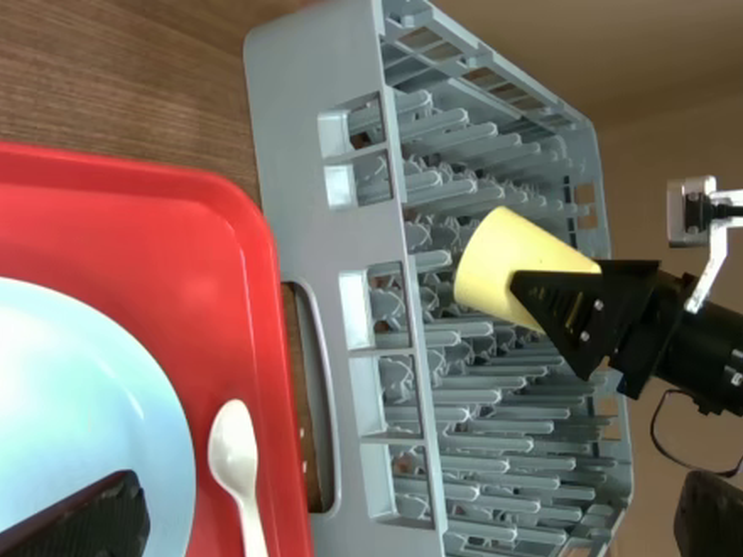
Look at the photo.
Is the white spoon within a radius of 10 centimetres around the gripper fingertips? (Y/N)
N
